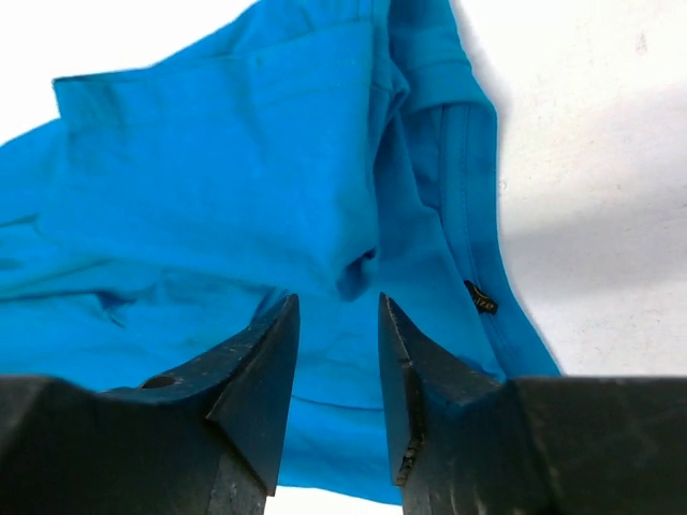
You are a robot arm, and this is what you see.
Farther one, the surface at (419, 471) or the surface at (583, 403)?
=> That's the surface at (419, 471).
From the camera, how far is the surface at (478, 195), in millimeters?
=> Roughly 175 mm from the viewpoint.
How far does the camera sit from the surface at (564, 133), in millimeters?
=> Its depth is about 164 mm.
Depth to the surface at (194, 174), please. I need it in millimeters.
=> That's 193 mm.
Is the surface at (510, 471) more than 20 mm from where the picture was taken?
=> yes
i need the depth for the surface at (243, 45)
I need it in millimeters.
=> 177 mm, roughly.
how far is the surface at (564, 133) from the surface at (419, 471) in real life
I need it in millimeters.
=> It's about 148 mm.
